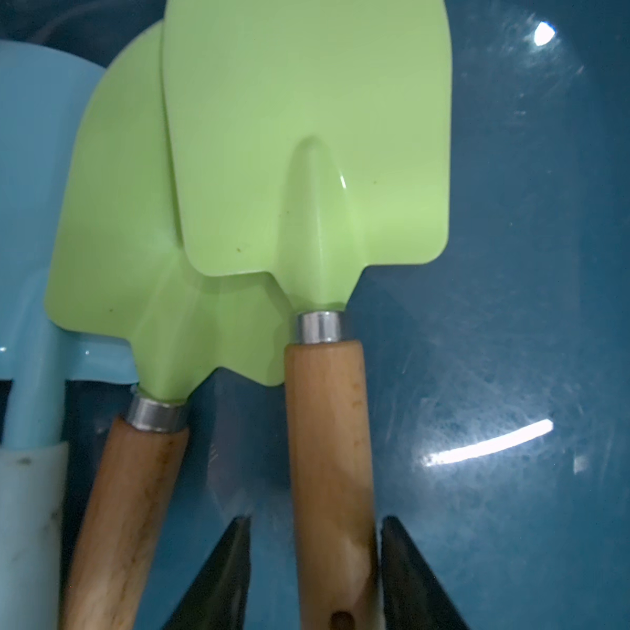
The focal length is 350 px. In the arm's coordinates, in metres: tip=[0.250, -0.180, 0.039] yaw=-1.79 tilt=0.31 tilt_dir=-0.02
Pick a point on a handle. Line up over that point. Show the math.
Handle: pixel (324, 526)
Spot straight below the gripper: (322, 504)
Gap right in the picture ≈ 0.002 m
Gap up in the picture ≈ 0.007 m, ignoring height (the point only appears below the landing spot because of the viewpoint)
Picture right, in the arm's axes = (cos(yaw), sin(yaw)) = (cos(-1.79), sin(-1.79)) = (-0.217, -0.976)
Picture up, in the arm's axes = (-sin(yaw), cos(yaw)) = (0.976, -0.217)
Move = gap right * picture right + gap up * picture up = 0.002 * (-0.217, -0.976) + 0.007 * (0.976, -0.217) = (0.006, -0.003) m
Goal = tip + move = (0.250, -0.180) + (0.006, -0.003) = (0.256, -0.183) m
Distance to move = sqrt(0.006^2 + (-0.003)^2) = 0.007 m
Lined up to begin with (within 0.02 m)? 0.007 < 0.02, so yes
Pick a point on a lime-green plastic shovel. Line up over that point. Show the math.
Lime-green plastic shovel: pixel (124, 287)
Spot straight below the gripper: (322, 504)
Gap right in the picture ≈ -0.054 m
Gap up in the picture ≈ 0.055 m
Picture right, in the arm's axes = (cos(yaw), sin(yaw)) = (cos(-1.79), sin(-1.79)) = (-0.217, -0.976)
Picture up, in the arm's axes = (-sin(yaw), cos(yaw)) = (0.976, -0.217)
Move = gap right * picture right + gap up * picture up = -0.054 * (-0.217, -0.976) + 0.055 * (0.976, -0.217) = (0.065, 0.041) m
Goal = tip + move = (0.250, -0.180) + (0.065, 0.041) = (0.315, -0.139) m
Distance to move = sqrt(0.065^2 + 0.041^2) = 0.077 m
Lined up to begin with (within 0.02 m)? 0.077 >= 0.02, so no
